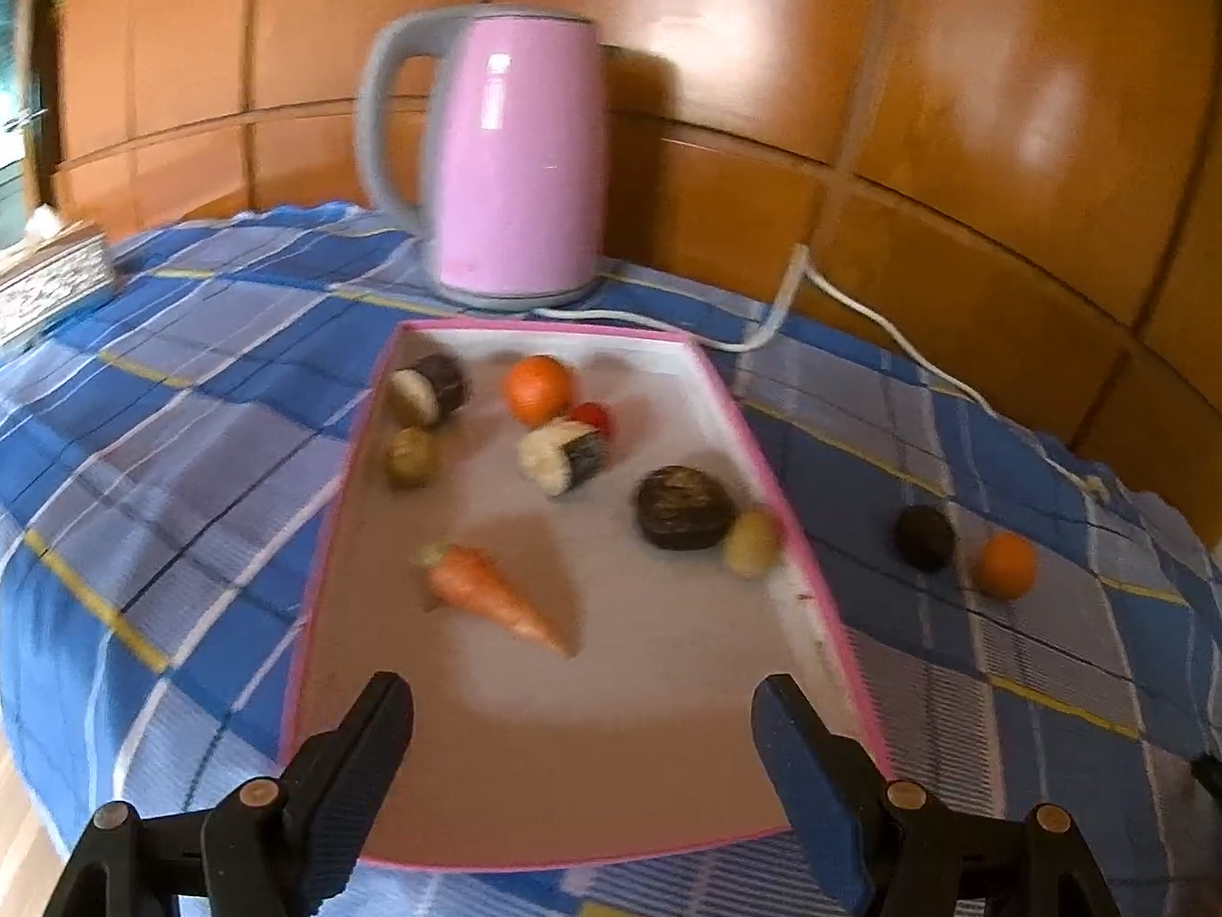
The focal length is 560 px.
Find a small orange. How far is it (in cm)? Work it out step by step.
Location: (537, 385)
Opposite edges: (507, 406), (569, 370)
Size in pixels = √((569 − 507)² + (406 − 370)²) = 72 px
Real size ≈ 3.8 cm
Depth = focal length × real size / size in pixels = 560 × 3.8 / 72 = 29.6 cm
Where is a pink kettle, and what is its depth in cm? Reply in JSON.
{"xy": [506, 221], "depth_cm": 36.4}
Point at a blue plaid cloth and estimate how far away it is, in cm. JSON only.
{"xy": [123, 492], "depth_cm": 23.1}
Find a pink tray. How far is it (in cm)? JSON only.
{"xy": [617, 750], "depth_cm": 18.3}
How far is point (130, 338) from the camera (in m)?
0.361
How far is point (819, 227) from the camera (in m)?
0.457
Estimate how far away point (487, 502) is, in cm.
26.0
